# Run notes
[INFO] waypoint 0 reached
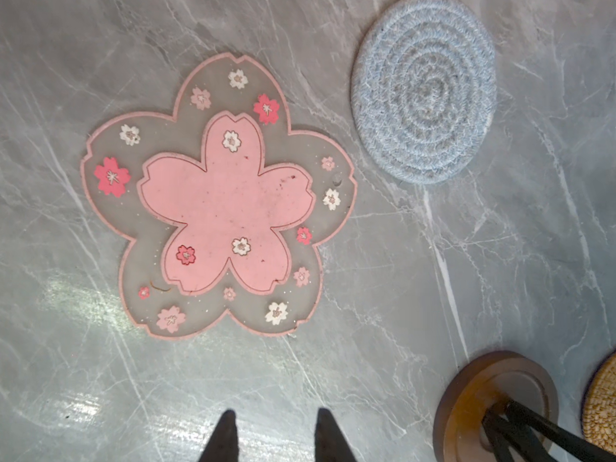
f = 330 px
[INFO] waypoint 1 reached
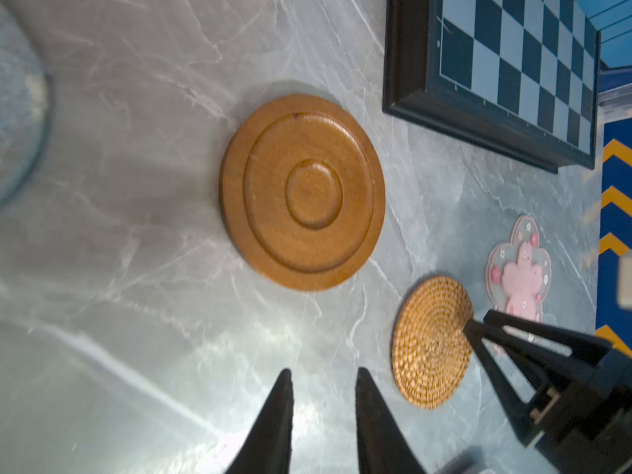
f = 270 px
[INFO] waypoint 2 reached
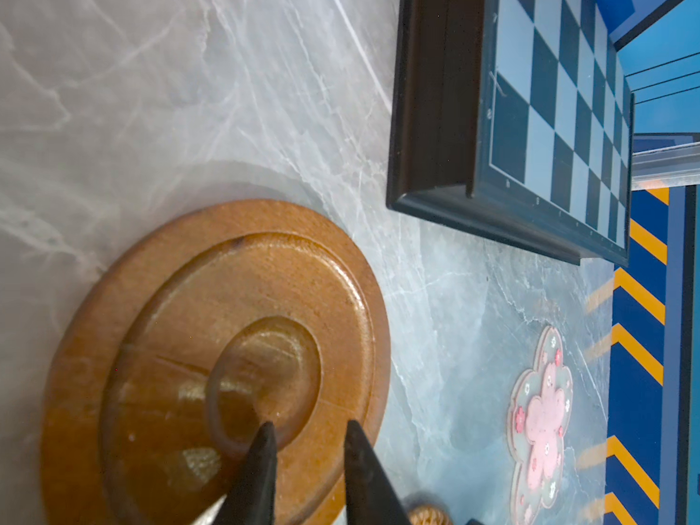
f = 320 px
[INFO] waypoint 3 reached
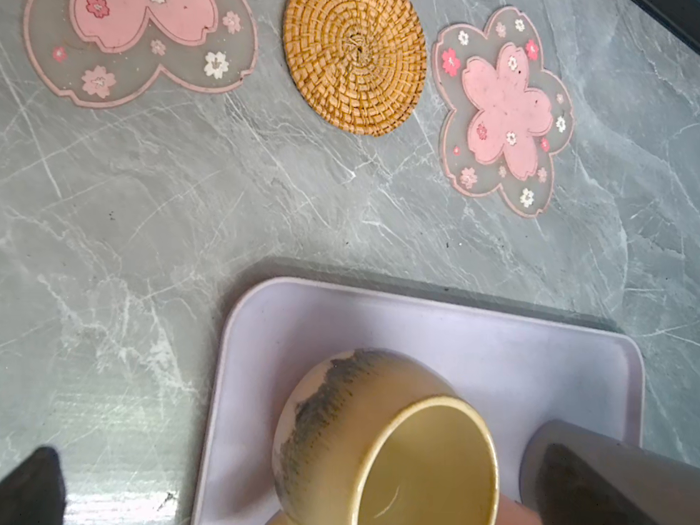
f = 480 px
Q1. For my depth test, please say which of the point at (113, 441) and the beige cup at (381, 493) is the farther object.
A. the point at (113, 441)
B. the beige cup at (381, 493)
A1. B

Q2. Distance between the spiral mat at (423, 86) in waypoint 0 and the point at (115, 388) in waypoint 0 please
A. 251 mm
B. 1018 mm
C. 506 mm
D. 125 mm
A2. A

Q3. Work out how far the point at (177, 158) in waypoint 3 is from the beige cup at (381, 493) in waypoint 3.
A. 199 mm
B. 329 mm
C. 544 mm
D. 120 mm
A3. A

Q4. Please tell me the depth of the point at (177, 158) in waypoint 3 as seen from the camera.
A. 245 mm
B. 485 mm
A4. A

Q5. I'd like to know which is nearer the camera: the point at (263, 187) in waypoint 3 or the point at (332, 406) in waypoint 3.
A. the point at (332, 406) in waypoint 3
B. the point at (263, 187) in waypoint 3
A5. A

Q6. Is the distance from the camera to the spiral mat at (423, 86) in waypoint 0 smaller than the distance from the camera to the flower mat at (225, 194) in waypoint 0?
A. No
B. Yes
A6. A

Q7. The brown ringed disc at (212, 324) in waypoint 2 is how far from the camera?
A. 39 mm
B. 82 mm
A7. B

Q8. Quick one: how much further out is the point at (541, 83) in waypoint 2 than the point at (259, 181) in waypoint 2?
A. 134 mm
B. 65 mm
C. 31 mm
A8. B

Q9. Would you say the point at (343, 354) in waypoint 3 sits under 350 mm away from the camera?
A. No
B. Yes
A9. B

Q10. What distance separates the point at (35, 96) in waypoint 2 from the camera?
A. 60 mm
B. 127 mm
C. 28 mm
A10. A

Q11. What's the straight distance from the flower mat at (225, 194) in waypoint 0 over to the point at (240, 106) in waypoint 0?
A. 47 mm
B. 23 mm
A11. A

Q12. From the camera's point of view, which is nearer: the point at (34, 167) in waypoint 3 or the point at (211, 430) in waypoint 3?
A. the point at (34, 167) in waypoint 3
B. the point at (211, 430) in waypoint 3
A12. A

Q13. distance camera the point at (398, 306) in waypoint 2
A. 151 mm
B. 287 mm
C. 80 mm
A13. A

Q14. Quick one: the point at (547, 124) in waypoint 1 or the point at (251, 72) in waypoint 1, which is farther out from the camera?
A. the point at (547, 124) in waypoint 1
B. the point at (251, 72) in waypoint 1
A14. A

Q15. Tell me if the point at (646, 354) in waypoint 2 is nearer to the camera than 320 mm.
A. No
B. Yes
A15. A

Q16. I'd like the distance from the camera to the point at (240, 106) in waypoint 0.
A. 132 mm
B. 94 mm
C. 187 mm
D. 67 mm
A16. C

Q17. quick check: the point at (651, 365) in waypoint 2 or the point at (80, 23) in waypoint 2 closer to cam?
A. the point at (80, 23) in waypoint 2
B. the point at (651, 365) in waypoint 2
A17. A

